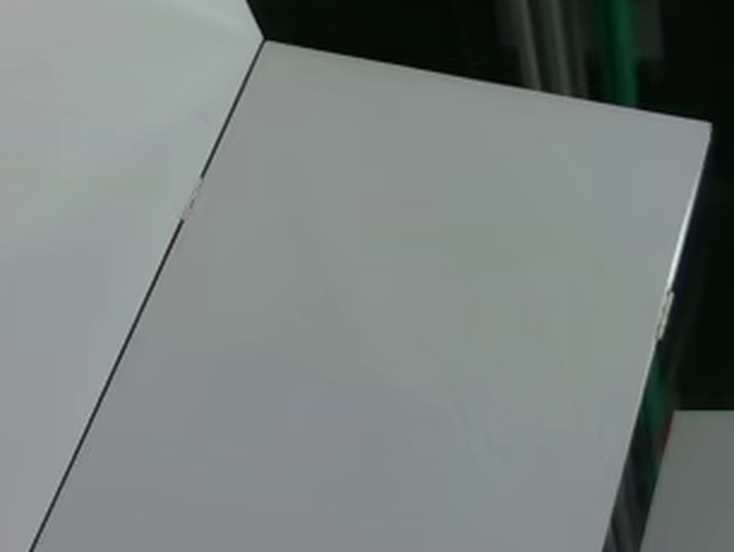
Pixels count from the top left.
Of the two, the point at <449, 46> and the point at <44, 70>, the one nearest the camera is the point at <44, 70>.
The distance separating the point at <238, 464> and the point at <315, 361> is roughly 4.1 inches.
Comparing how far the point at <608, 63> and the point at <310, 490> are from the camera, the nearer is the point at <310, 490>.
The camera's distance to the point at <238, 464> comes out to 42.9 inches.
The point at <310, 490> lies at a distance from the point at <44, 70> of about 14.2 inches.
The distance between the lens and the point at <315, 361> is 44.7 inches.
